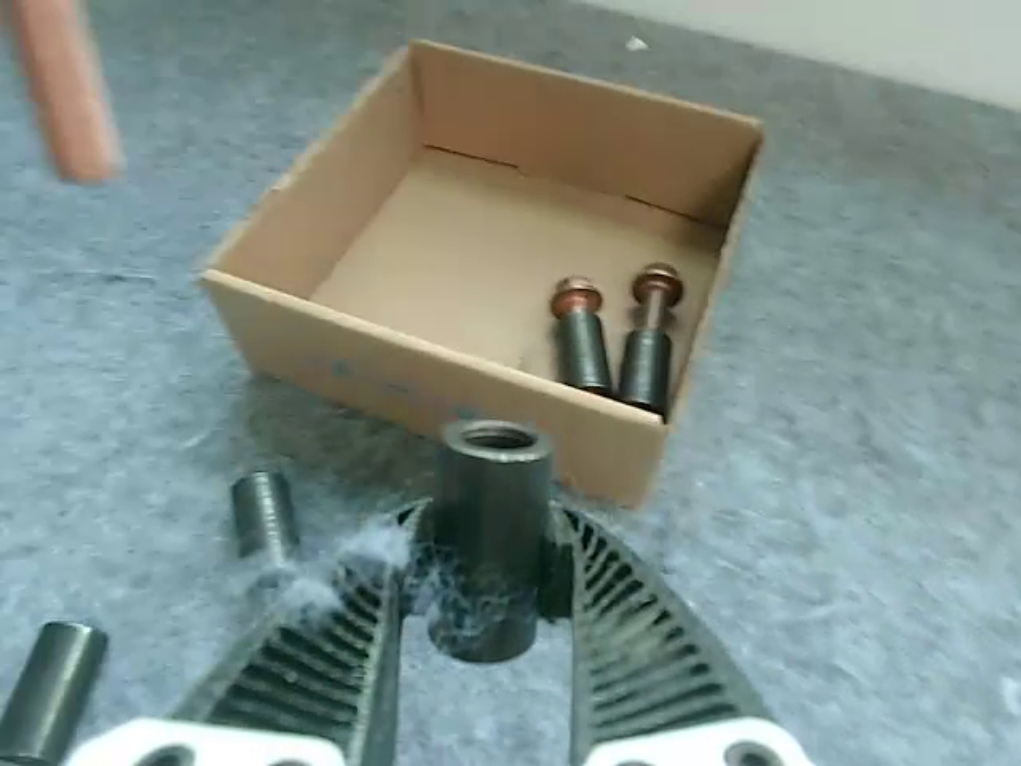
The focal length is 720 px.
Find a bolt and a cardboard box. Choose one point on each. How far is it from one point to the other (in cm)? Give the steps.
Bolt: pixel (576, 302), depth ≈ 27.1 cm
Cardboard box: pixel (385, 283), depth ≈ 29.7 cm
Gap in the image plane ≈ 7.8 cm
Depth gap = 29.7 − 27.1 = 2.6 cm
Total distance = √(gap in the image plane² + depth gap²) = √(7.8² + 2.6²) = 8.2 cm
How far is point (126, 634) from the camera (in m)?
0.214
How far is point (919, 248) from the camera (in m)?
0.314
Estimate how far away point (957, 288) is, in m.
0.300
